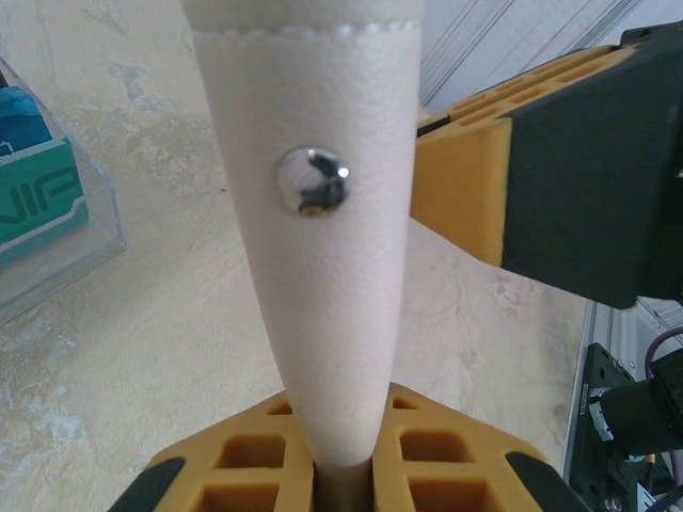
| viewer distance to the spot at pixel 556,223 | 9.4 centimetres. |
| dist the card holder near 320,278 to the spot at pixel 410,284 | 35.4 centimetres. |
| the card holder near 320,278 camera range | 4.4 centimetres. |
| the spot at pixel 633,52 → the spot at pixel 212,235 length | 26.9 centimetres. |
| the spot at pixel 633,52 rearward offset from the spot at pixel 379,425 | 3.1 centimetres. |
| measured depth of the spot at pixel 410,284 | 39.1 centimetres. |
| depth to the spot at pixel 212,235 | 30.7 centimetres. |
| farther from camera (the spot at pixel 138,248 vs the spot at pixel 650,74) | The spot at pixel 138,248. |
